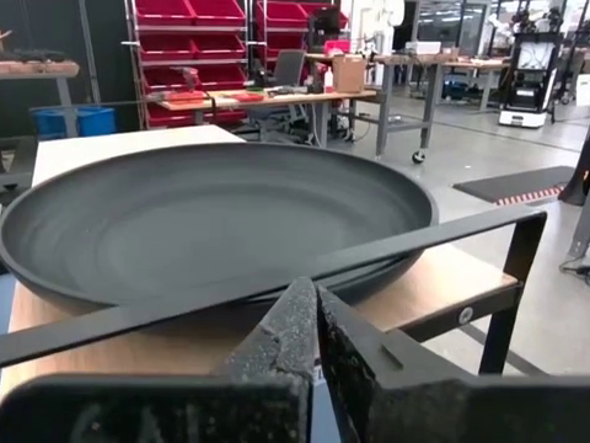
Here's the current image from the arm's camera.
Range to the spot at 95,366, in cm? ~12.2 centimeters
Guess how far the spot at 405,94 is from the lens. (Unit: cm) ~565.5 centimeters
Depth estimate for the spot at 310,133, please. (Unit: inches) ~149.6 inches
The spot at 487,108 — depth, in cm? ~594.6 centimeters
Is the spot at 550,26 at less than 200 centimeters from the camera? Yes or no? No
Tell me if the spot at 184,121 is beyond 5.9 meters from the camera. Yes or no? No
